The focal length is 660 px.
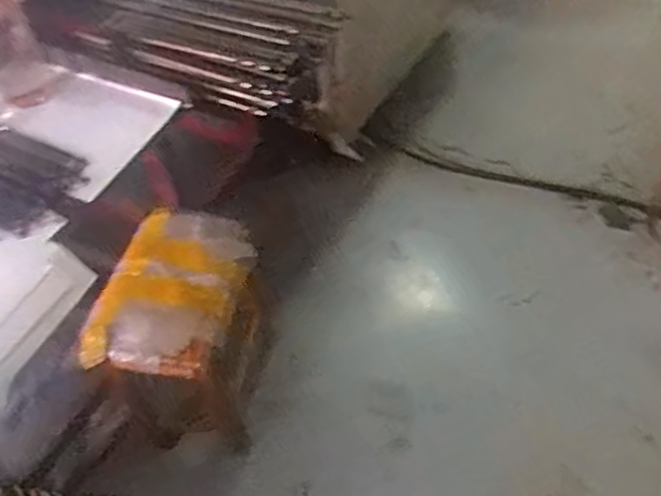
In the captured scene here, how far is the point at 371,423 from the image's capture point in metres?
1.62

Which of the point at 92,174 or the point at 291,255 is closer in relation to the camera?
the point at 92,174

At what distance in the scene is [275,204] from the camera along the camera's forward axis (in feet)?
6.57

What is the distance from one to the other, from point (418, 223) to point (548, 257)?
38.8cm

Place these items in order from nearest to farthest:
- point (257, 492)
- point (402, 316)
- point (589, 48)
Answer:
1. point (257, 492)
2. point (402, 316)
3. point (589, 48)

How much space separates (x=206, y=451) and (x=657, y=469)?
100.3 centimetres

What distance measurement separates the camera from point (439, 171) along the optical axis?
2.08 m

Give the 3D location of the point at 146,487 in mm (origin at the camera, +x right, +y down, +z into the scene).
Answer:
(-422, 551, 1517)

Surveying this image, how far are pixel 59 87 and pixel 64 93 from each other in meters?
0.02

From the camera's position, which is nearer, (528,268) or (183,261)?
(183,261)

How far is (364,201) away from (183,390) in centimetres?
81.8

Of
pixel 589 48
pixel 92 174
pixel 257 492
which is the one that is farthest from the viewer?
pixel 589 48

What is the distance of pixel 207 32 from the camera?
49.49 inches

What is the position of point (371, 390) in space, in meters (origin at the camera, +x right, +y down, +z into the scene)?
(0.102, 0.358, 1.655)

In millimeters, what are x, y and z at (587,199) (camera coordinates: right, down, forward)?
(785, -148, 2016)

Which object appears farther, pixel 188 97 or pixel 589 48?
pixel 589 48

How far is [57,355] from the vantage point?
140.5 centimetres

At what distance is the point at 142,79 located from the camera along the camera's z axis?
1.17 meters

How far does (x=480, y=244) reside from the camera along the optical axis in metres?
1.96

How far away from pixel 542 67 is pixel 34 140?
1618 mm

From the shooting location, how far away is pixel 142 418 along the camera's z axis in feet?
5.07

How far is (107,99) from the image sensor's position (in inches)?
44.54

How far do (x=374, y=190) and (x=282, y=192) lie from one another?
288mm
